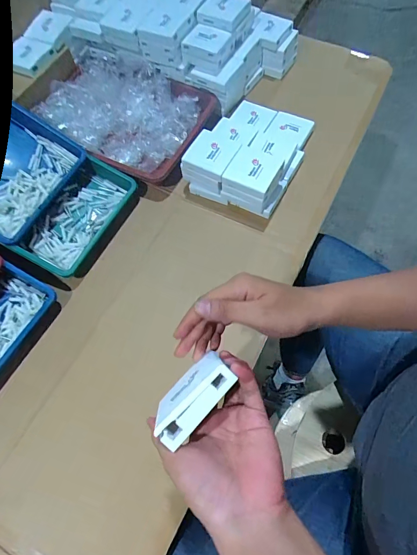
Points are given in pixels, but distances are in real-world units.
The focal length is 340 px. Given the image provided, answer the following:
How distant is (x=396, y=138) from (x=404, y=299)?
1.508 m

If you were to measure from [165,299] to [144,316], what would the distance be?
4.7 cm

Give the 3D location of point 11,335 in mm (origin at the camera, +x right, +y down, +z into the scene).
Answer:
(-326, 96, 558)

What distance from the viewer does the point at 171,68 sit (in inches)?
27.92

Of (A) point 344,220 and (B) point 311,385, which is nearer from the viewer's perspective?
(B) point 311,385

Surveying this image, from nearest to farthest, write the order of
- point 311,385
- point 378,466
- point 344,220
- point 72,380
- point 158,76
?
point 378,466 → point 72,380 → point 158,76 → point 311,385 → point 344,220

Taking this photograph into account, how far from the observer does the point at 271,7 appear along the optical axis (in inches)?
76.30

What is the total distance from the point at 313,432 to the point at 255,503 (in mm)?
352

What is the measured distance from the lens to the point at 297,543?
0.808ft

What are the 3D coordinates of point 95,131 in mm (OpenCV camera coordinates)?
(-235, -303, 702)

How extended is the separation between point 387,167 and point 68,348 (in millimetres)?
1609

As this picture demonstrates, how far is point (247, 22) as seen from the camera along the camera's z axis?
2.265 feet

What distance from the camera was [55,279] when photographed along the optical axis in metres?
0.607

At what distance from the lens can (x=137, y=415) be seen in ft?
1.895

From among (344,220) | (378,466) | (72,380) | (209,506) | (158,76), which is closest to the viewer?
(209,506)

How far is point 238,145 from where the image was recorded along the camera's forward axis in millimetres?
617

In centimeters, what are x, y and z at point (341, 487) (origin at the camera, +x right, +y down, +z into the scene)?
(17.8, 28.2, 45.2)

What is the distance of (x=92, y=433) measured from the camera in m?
0.554

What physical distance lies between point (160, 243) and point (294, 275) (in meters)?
0.255

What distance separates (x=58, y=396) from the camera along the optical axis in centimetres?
56.0

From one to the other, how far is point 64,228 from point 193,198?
252 mm

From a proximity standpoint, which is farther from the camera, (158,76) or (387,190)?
(387,190)

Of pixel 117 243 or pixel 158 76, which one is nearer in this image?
pixel 117 243
